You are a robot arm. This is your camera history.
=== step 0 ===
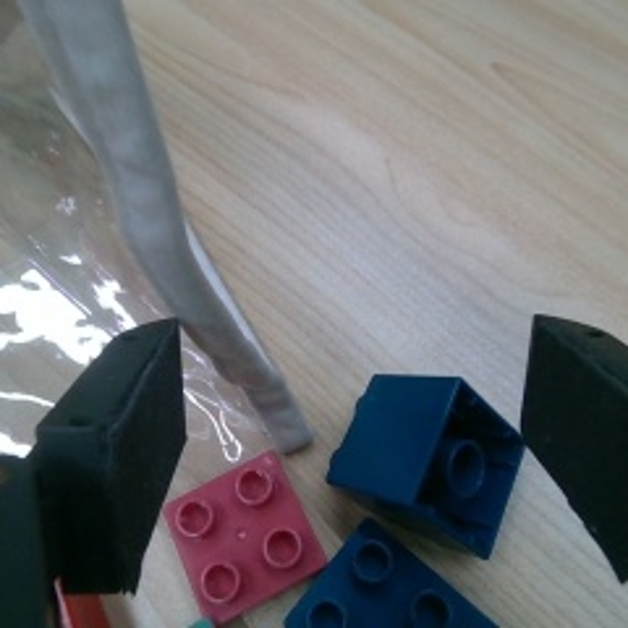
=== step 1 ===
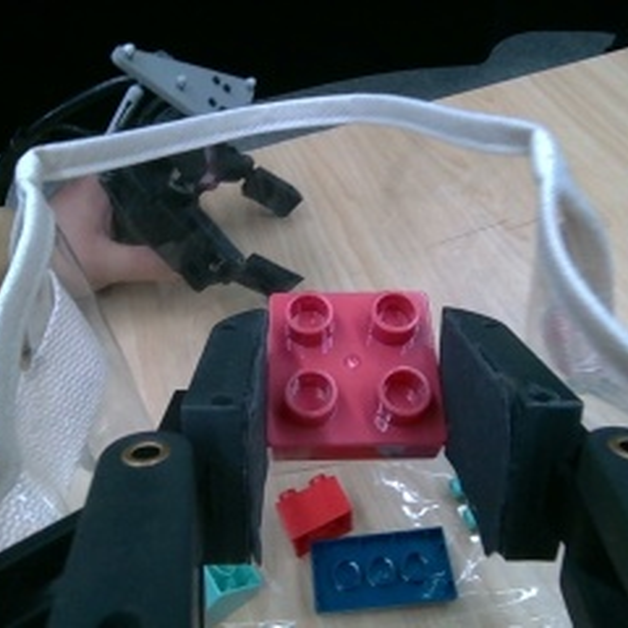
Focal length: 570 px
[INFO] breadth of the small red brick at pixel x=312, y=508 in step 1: 3.4cm
